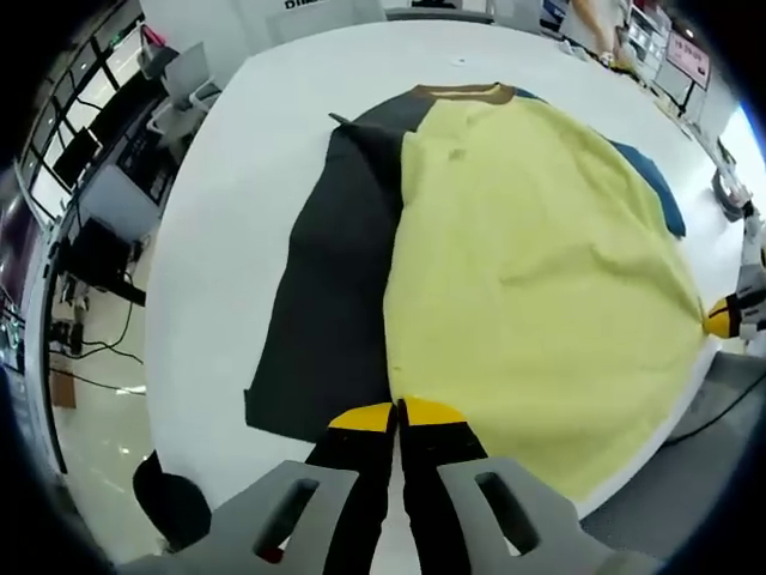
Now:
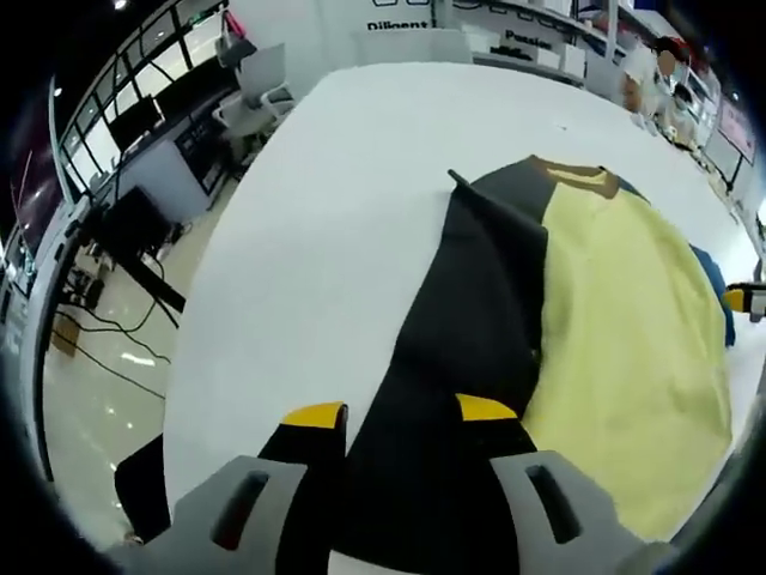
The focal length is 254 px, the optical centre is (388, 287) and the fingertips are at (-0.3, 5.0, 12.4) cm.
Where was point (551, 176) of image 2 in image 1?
[432, 97]
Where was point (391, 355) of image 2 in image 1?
[288, 253]
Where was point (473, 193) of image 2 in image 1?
[346, 124]
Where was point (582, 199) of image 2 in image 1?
[462, 107]
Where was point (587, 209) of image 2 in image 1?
[465, 113]
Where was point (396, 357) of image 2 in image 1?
[290, 254]
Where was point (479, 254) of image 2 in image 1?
[355, 170]
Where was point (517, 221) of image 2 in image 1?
[379, 133]
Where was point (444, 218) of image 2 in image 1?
[327, 151]
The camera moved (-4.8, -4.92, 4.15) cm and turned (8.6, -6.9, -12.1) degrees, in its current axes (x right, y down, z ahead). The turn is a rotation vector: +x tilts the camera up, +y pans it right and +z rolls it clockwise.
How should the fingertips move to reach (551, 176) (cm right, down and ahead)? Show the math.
Same point in image 1: (432, 97)
Lens distortion: too large to triangulate
Estimated depth ~ 20.3 cm
Right of the camera ~ 16.6 cm
Down from the camera ~ -11.3 cm
Offset = (right, down, depth) - fingertips = (16.6, -11.3, 20.3) - (-0.3, 5.0, 12.4) = (16.9, -16.3, 7.9) cm
Between the fingers? no
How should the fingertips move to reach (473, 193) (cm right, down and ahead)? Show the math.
Same point in image 1: (346, 124)
Lens distortion: too large to triangulate
Estimated depth ~ 17.0 cm
Right of the camera ~ 6.2 cm
Down from the camera ~ -6.9 cm
Offset = (right, down, depth) - fingertips = (6.2, -6.9, 17.0) - (-0.3, 5.0, 12.4) = (6.5, -11.9, 4.6) cm
Between the fingers? no
